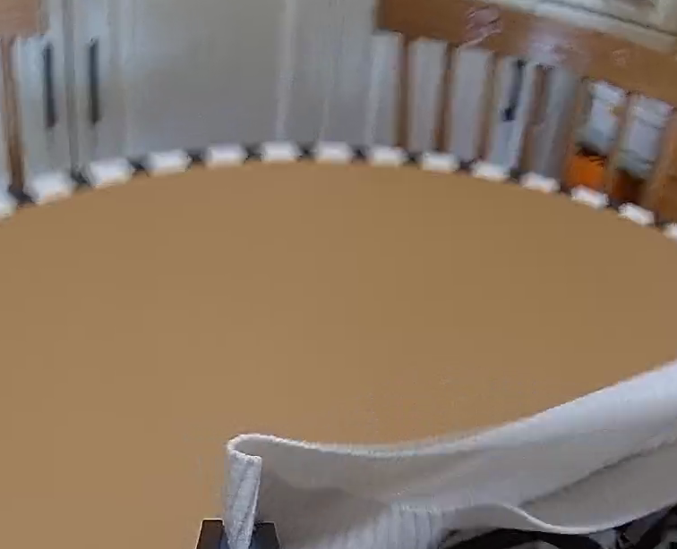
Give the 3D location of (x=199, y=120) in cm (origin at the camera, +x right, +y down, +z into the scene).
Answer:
(-22.4, -26.1, 107.8)

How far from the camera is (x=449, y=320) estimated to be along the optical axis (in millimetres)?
326

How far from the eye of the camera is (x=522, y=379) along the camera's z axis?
0.964ft

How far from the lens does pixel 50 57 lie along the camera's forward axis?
3.031 feet

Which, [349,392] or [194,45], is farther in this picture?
[194,45]

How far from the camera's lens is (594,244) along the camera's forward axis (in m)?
0.436

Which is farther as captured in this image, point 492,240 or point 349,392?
point 492,240

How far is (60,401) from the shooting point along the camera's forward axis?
0.239m

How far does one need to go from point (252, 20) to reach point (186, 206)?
2.418 ft

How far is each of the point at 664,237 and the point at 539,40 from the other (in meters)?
0.324

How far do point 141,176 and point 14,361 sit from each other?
0.194 metres

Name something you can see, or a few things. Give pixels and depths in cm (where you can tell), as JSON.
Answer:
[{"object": "white ribbed garment", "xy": [545, 462]}, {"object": "brown desk", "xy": [53, 400], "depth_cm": 23.9}]

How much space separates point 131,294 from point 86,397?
0.073 m

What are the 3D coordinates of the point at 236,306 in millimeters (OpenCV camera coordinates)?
(-47, 15, 309)

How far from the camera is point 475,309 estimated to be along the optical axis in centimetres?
33.9

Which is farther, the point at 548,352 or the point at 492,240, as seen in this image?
the point at 492,240

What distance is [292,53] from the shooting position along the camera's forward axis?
1082 mm

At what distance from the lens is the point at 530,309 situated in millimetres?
347
